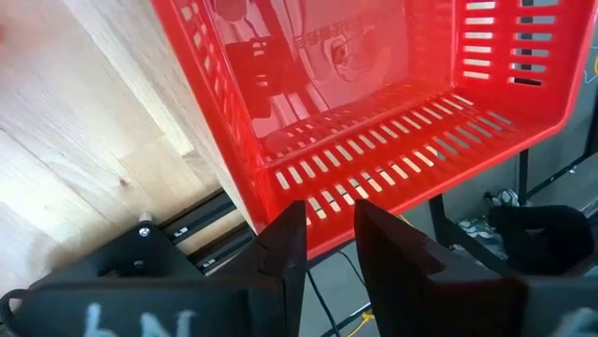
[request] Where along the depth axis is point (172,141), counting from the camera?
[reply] 28.3 cm
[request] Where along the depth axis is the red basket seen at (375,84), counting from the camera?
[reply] 28.0 cm
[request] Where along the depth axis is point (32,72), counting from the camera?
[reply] 22.2 cm
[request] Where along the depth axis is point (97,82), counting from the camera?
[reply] 24.1 cm
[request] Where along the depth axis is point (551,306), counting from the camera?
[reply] 3.4 cm
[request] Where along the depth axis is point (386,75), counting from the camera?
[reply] 27.9 cm
